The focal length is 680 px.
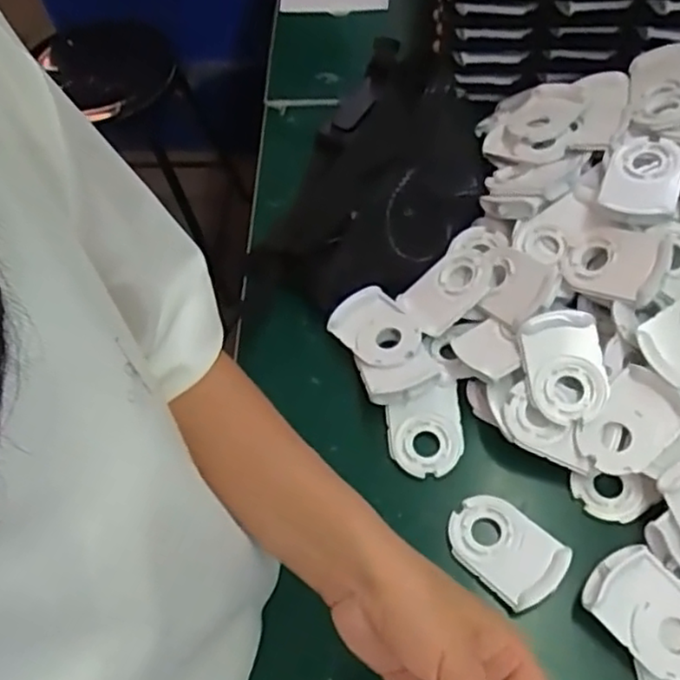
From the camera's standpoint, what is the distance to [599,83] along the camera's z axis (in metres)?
0.63

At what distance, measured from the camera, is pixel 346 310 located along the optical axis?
1.905ft

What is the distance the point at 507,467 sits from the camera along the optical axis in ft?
1.73

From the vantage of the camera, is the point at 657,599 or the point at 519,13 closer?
the point at 657,599

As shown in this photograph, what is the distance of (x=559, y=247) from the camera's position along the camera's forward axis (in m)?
0.56

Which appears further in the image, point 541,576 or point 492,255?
point 492,255

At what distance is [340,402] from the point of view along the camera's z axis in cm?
55.7

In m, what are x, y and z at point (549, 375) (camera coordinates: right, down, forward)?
(0.155, 0.026, 0.504)

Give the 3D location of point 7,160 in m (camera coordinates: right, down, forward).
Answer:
(-0.116, -0.063, 0.239)

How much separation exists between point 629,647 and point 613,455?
0.12m

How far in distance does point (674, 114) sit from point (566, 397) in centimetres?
26.1

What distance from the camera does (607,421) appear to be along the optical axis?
497mm

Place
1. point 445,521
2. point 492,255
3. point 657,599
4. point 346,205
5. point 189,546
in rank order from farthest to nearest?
point 346,205 > point 492,255 > point 445,521 > point 657,599 > point 189,546

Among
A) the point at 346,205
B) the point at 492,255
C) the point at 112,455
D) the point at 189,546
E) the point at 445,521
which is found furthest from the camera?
the point at 346,205

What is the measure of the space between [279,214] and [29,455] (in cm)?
46.9

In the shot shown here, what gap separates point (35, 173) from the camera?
0.844 feet

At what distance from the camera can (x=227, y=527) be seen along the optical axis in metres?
0.34

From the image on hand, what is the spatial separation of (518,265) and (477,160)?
0.13 m

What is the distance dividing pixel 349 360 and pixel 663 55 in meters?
0.40

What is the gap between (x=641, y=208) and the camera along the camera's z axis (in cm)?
52.6

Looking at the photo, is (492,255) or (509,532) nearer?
(509,532)

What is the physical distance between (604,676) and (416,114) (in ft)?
1.58

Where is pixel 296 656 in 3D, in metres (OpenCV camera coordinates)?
(-0.029, 0.208, 0.449)
